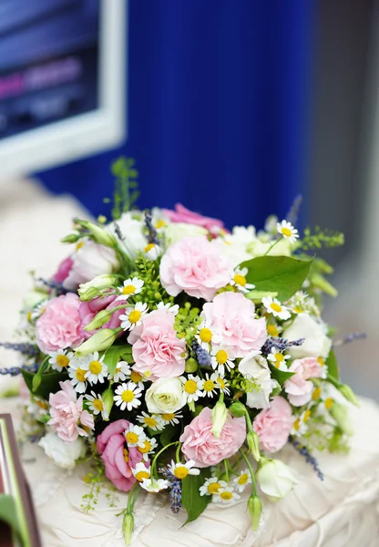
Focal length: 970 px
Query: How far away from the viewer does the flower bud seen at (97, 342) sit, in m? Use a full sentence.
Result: The distance from the camera to the flower bud seen at (97, 342) is 0.695 m.
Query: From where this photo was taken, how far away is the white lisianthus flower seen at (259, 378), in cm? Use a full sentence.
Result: In camera coordinates, the white lisianthus flower seen at (259, 378) has a depth of 69.8 cm.
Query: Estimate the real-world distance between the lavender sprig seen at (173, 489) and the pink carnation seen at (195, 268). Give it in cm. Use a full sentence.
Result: The distance separating the lavender sprig seen at (173, 489) and the pink carnation seen at (195, 268) is roughly 16.1 cm.
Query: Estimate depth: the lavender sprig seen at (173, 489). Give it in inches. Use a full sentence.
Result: From the lens, the lavender sprig seen at (173, 489) is about 27.3 in away.
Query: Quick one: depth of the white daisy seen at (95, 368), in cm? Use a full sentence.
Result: From where the picture was taken, the white daisy seen at (95, 368) is about 69.7 cm away.
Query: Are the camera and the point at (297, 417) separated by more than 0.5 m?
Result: yes
